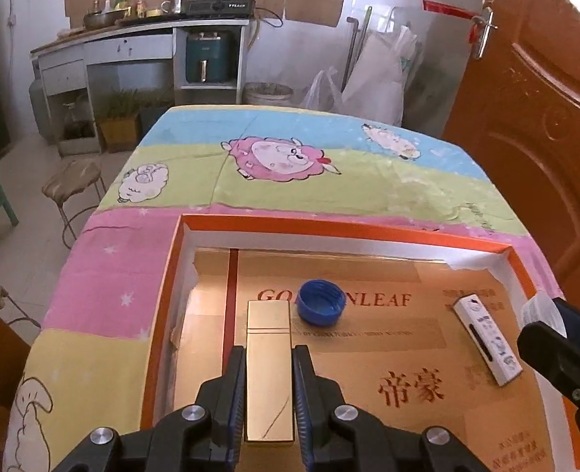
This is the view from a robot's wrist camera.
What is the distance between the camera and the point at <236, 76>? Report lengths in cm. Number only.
140.8

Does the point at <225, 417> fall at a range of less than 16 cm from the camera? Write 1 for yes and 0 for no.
1

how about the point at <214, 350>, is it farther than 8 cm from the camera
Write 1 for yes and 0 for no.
1

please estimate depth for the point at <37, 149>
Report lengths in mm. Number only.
1552

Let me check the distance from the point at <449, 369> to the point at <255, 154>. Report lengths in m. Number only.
0.291

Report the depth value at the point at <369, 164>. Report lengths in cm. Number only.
36.1

